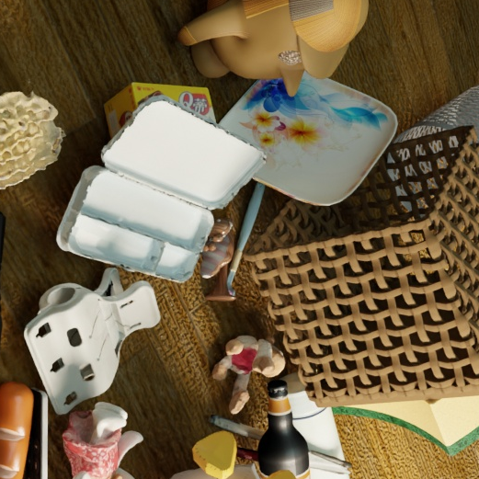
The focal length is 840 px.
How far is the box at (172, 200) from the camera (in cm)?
88.0
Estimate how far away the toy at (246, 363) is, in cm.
101.5
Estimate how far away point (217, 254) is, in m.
0.969
